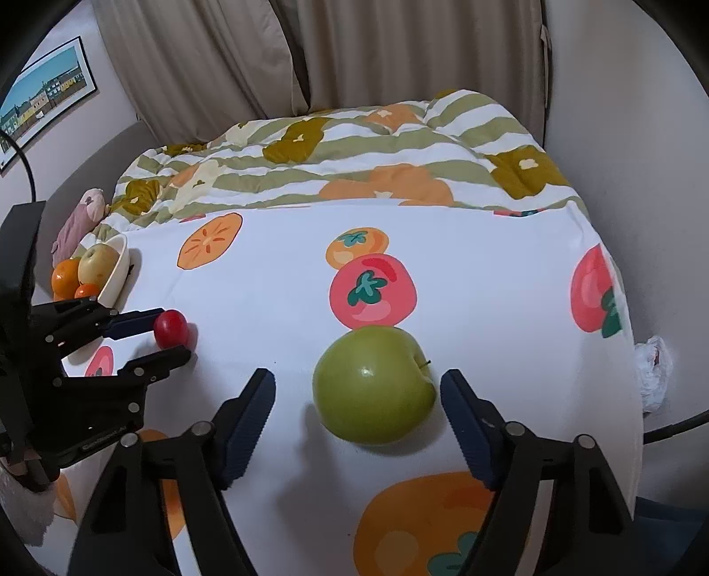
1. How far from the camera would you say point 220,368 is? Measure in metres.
In this image, the depth of point 220,368 is roughly 0.167 metres.
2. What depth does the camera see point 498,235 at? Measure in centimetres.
The depth of point 498,235 is 18.8 centimetres.
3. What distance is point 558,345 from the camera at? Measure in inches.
Relative to the camera, point 558,345 sits at a depth of 5.1 inches.
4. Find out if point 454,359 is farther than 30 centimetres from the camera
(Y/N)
N
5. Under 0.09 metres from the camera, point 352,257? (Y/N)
N
